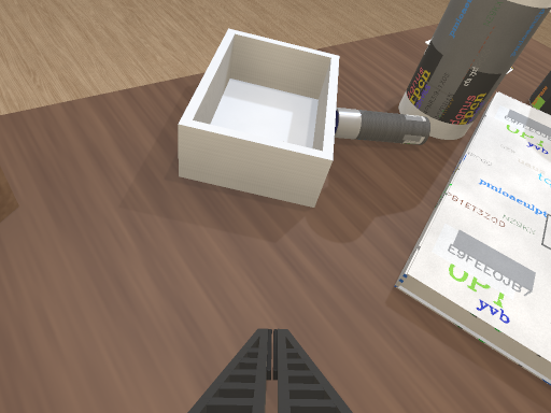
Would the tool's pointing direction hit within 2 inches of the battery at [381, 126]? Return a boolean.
False

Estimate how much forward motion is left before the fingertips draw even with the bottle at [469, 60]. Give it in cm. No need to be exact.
11 centimetres.

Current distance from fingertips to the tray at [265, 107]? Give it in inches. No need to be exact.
7 inches.

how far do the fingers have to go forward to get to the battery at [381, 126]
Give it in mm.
120 millimetres.

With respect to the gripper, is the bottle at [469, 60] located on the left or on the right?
Right.

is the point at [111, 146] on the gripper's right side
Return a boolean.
False

